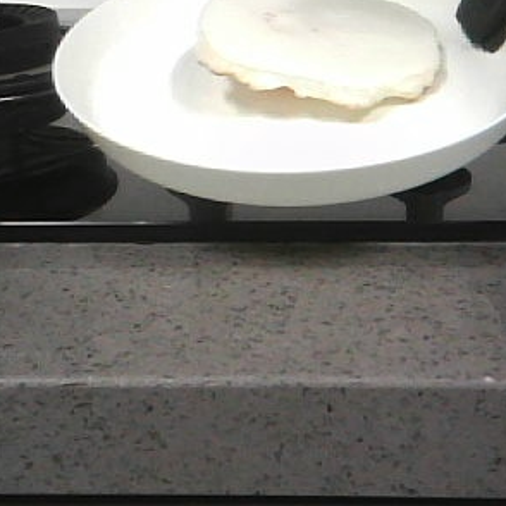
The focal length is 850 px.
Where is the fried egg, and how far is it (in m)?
(353, 37), 0.536 m
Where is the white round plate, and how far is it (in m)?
(300, 80), 0.297 m
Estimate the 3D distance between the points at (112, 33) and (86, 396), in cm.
18.2
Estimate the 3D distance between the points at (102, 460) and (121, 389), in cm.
2.5
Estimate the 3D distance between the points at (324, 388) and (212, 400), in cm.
3.1
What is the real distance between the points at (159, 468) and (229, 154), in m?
0.109
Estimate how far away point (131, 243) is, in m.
0.310
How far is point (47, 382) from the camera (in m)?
0.233
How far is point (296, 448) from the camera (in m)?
0.239
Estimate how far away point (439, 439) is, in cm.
23.7
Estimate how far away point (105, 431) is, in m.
0.238
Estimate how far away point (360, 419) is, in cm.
23.5
